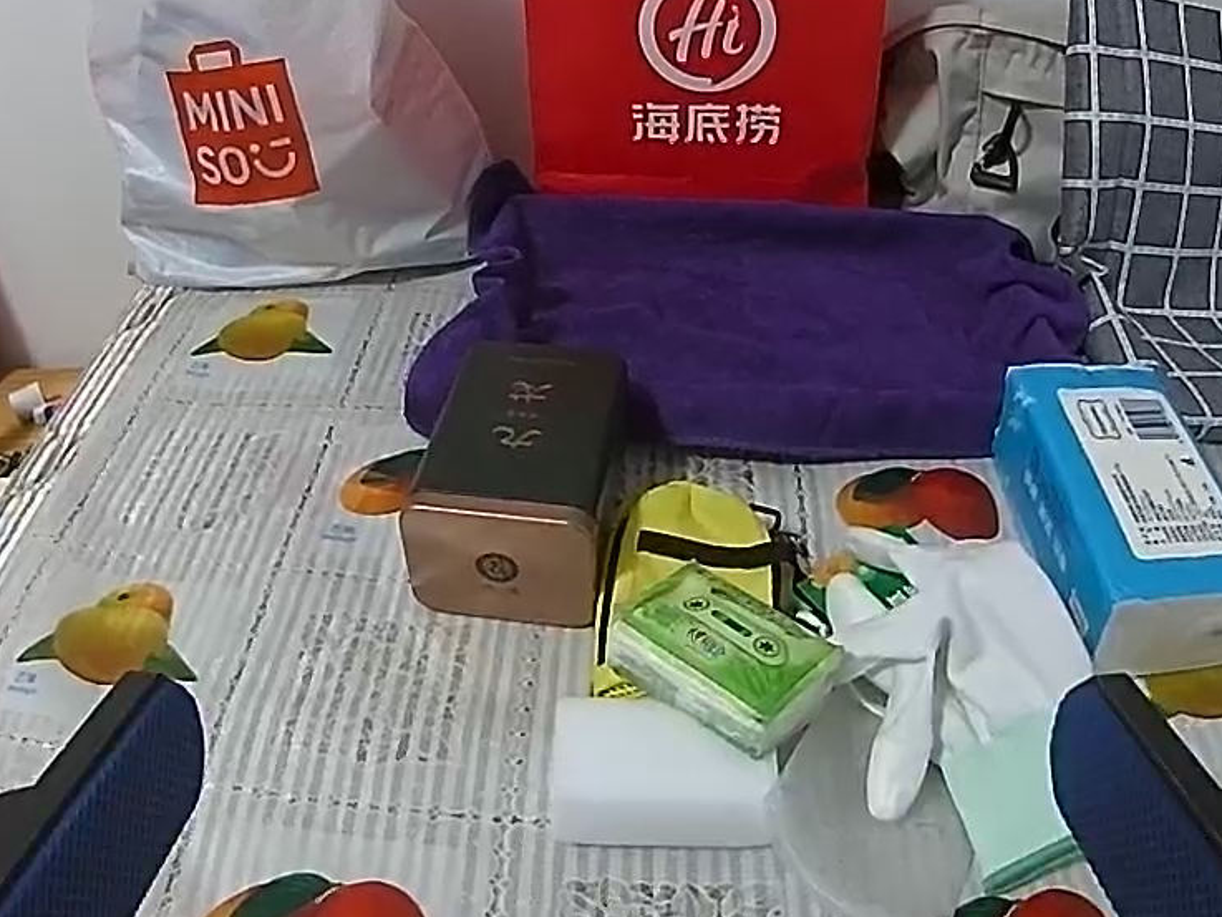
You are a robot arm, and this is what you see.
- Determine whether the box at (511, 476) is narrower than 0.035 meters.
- No.
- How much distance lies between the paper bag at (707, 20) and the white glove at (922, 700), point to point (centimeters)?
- About 42.6 centimeters.
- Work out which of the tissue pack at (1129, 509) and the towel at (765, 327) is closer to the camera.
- I'd say the tissue pack.
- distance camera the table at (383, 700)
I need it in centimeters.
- Its depth is about 39.7 centimeters.
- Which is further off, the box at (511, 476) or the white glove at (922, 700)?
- The box is further.
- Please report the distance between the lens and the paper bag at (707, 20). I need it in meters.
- Its depth is about 0.601 meters.
